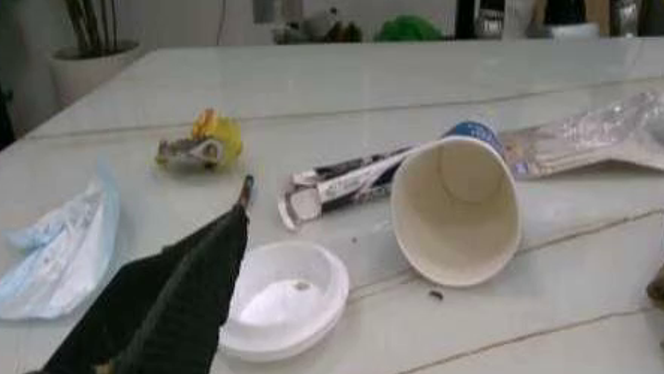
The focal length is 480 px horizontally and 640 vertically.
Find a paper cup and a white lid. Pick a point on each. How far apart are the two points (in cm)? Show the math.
Paper cup: pixel (456, 220), depth ≈ 35.3 cm
White lid: pixel (290, 295), depth ≈ 33.8 cm
Gap across the image ≈ 12.5 cm
Depth gap = 35.3 − 33.8 = 1.5 cm
Straight-line distance = √(gap across the image² + depth gap²) = √(12.5² + 1.5²) = 12.6 cm
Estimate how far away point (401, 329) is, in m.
0.32
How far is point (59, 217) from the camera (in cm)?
40.4
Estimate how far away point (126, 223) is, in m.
0.42
